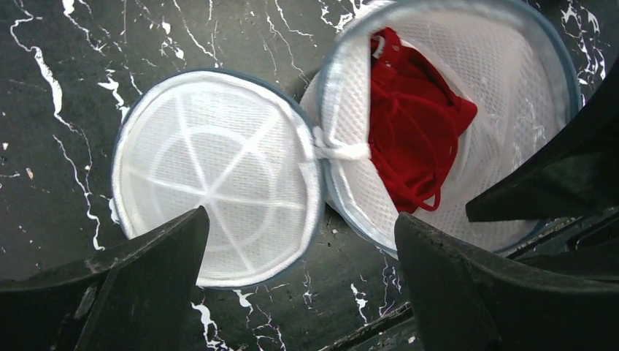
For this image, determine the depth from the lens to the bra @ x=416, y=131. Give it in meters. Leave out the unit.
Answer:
0.243
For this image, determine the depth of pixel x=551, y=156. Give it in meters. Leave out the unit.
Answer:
0.164
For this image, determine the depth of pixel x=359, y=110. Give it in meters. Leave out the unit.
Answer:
0.181
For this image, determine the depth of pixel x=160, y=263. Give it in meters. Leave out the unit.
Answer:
0.102
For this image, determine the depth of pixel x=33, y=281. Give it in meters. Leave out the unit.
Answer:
0.069
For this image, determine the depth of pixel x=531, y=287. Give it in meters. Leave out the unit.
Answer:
0.061
